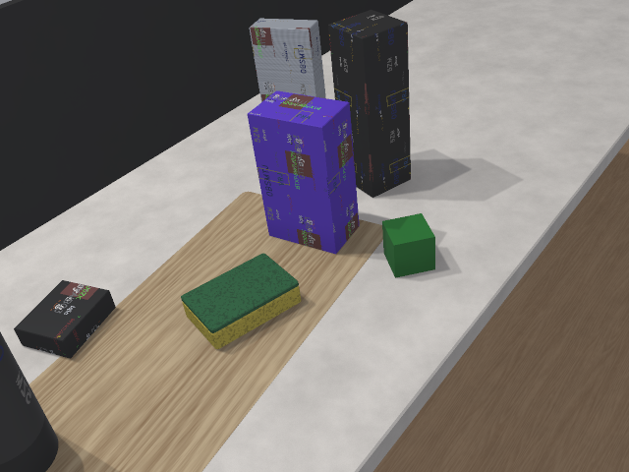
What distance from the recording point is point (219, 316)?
0.717 m

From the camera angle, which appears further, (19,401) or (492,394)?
(492,394)

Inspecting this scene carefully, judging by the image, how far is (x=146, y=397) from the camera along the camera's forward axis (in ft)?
2.226

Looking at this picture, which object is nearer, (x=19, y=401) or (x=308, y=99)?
(x=19, y=401)

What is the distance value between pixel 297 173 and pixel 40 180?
55.2 cm

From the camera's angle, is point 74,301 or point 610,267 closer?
point 74,301

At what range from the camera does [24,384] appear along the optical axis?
586mm

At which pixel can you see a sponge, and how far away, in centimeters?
(241, 300), 73.4 centimeters

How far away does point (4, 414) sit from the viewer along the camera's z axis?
56.3 cm

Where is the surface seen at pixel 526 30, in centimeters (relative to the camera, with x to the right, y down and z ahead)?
(41.8, -40.5, 132.7)

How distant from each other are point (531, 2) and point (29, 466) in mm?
1320

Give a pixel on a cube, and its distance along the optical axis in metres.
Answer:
(409, 245), 0.759 metres

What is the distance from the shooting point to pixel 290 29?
94.7 centimetres

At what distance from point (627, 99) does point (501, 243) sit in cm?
43.0

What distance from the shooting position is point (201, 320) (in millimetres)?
716

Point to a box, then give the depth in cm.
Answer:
(374,95), 83.5 cm

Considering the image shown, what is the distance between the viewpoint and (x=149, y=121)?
4.144 ft

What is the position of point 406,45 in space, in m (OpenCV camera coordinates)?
(0.113, -0.234, 0.827)

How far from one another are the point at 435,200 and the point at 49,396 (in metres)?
0.528

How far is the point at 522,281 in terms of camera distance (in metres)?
1.839
